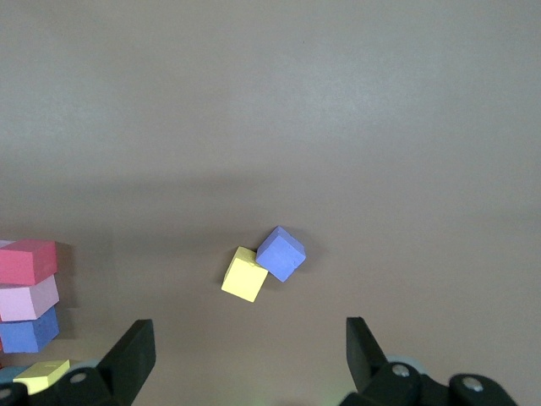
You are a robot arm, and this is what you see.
* **camera-to-spot at pixel [479, 198] distance:** 561 mm
* **the spot at pixel [369, 260] depth (from camera):** 588 mm
* **viewer distance to the spot at pixel [284, 120]:** 538 mm
* **farther from camera (the spot at pixel [82, 221] vs the spot at pixel [364, 354]):** the spot at pixel [82, 221]
* **the spot at pixel [369, 260] to the spot at pixel [479, 198] straight line:** 217 mm
* **depth of the spot at pixel [407, 391]:** 94 mm
* **the spot at pixel [159, 181] distance from viewpoint:** 563 mm
